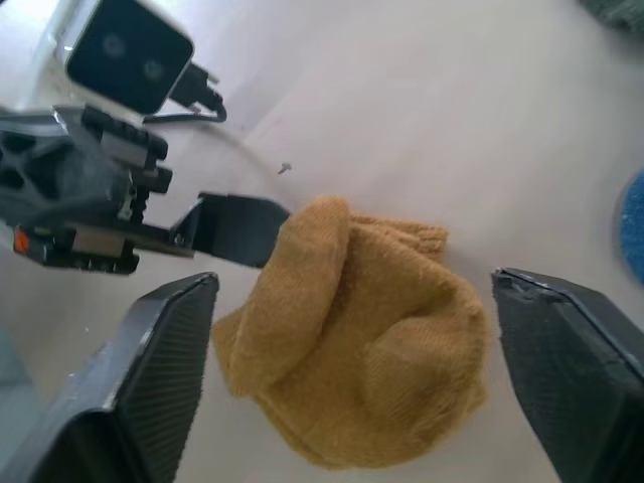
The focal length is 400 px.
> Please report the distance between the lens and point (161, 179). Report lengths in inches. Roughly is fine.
Point (161, 179) sits about 7 inches away.
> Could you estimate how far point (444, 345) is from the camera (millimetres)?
Maybe 125 millimetres.
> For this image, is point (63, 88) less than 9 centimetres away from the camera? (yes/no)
No
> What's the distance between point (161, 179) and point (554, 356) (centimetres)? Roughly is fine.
approx 15 centimetres
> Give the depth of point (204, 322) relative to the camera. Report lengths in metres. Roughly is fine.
It's roughly 0.09 metres from the lens.
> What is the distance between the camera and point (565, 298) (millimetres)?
About 75 millimetres.
